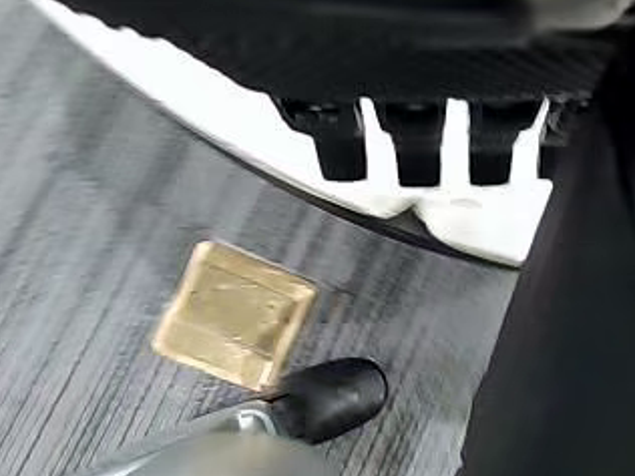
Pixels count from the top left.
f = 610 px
Checking: how far is the surface at <603, 432> from my camera right now? Round it.
5 centimetres.
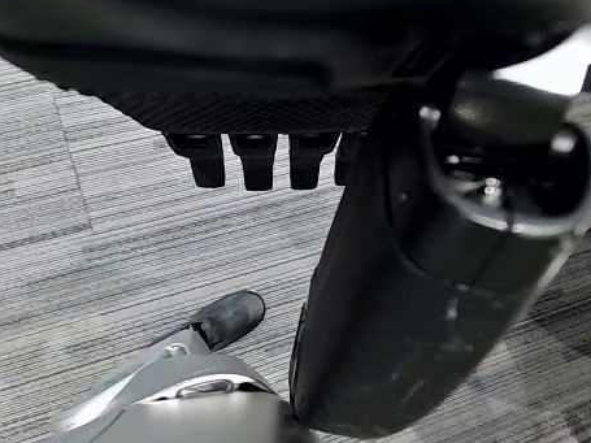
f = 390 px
Checking: how far is the surface at <153, 431> from my camera right now? Round it.
12 centimetres.
